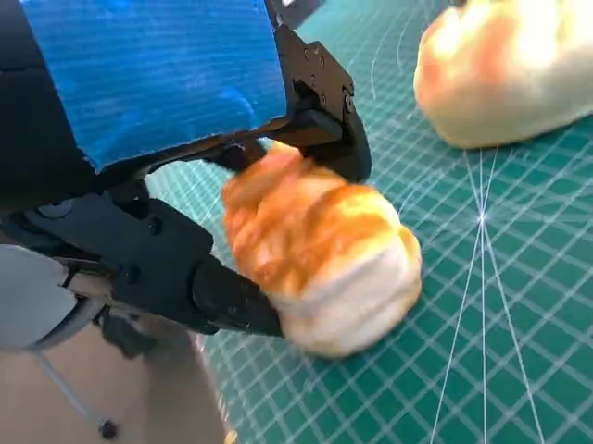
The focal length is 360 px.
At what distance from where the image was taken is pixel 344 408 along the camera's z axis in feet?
0.416

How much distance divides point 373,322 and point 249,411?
0.066 m

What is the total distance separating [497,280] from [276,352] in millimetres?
91

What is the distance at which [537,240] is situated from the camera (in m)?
0.126

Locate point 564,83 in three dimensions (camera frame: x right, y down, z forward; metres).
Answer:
(0.098, -0.051, 0.130)

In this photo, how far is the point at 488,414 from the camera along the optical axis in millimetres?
104

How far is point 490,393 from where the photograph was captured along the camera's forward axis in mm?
107

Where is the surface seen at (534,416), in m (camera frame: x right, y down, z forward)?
(0.066, 0.053, 0.099)

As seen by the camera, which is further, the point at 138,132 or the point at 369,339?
the point at 369,339

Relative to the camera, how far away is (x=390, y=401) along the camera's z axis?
0.394 ft

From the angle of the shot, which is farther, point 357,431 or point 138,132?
point 357,431

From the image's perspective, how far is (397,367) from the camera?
0.125m

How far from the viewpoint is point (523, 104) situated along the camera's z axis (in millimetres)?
138

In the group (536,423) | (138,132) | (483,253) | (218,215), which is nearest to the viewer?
(138,132)

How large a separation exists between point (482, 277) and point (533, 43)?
0.086 metres

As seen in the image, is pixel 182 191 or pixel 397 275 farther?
pixel 182 191

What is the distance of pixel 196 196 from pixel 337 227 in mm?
195

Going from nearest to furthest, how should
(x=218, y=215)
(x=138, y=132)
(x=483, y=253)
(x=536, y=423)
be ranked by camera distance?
(x=138, y=132) → (x=536, y=423) → (x=483, y=253) → (x=218, y=215)

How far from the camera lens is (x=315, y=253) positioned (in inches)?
4.62

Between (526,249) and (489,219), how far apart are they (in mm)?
19

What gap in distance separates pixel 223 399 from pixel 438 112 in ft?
0.517

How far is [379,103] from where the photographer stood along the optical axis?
229mm

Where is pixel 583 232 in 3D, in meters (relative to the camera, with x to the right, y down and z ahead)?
(0.096, 0.003, 0.120)
